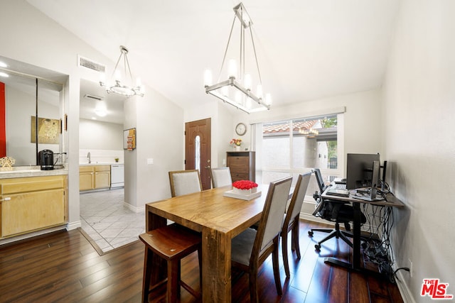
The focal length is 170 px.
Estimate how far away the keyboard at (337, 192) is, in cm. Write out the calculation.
Edge pixels: (327, 191), (349, 193)
Actual span ≈ 25.9 cm
Span in pixels = √((349 - 327)² + (193 - 191)²) = 22 px
Distance from the camera = focal length × actual span / span in pixels = 170 × 25.9 / 22 = 200.1 cm
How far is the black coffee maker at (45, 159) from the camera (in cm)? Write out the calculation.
Edge pixels: (46, 149), (46, 170)
Actual span ≈ 33.0 cm
Span in pixels = 170 - 149 = 21 px
Distance from the camera = focal length × actual span / span in pixels = 170 × 33.0 / 21 = 267.1 cm
